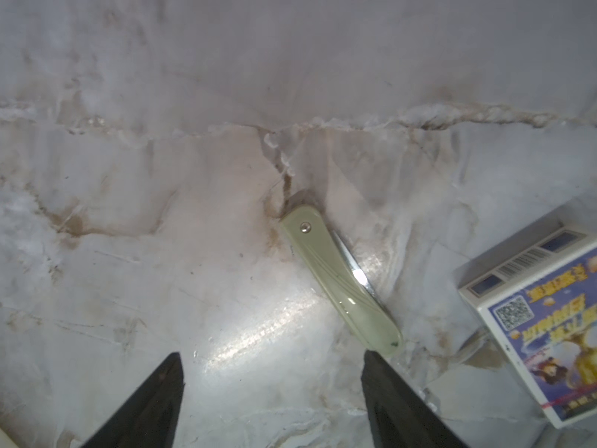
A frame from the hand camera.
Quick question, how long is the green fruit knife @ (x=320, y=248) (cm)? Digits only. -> 9.7
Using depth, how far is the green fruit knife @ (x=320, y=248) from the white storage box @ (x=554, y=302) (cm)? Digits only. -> 11.4
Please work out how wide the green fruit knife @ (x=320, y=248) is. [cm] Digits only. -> 2.3
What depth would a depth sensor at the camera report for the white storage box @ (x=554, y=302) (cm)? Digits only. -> 12.1
